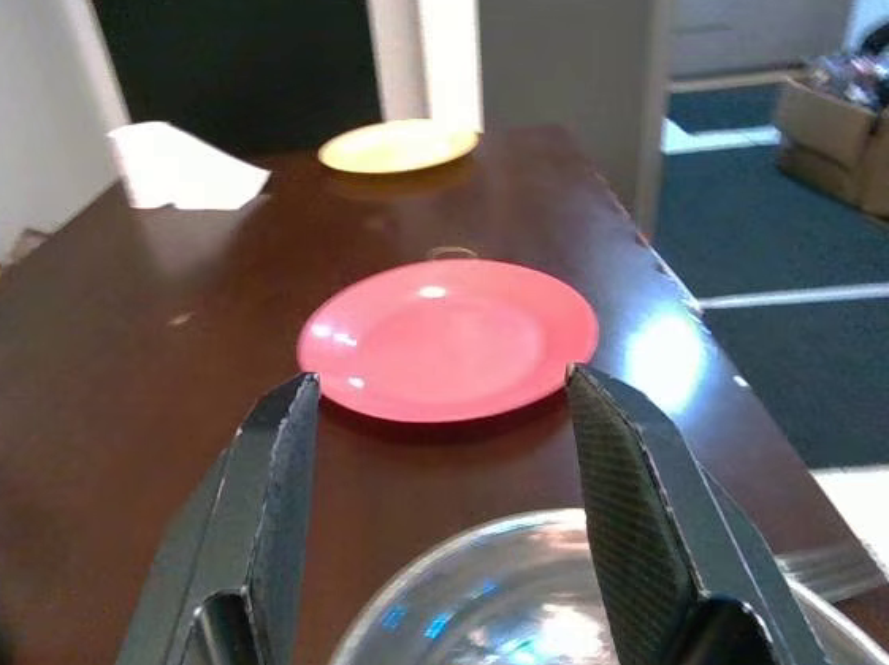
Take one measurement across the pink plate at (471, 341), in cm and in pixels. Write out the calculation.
True span: about 20.8 cm
Opposite edges: (298, 341), (596, 341)
Span in the image = 596 - 298 = 298 px
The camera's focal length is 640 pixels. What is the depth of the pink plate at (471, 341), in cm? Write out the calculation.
Depth = focal length * true span / span in the image = 640 * 20.8 / 298 = 44.7 cm
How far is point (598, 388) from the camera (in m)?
0.097
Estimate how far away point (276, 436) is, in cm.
8.5
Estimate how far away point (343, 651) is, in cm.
23.6
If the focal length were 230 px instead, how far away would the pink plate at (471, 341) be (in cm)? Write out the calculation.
Depth = focal length * true span / span in the image = 230 * 20.8 / 298 = 16.1 cm
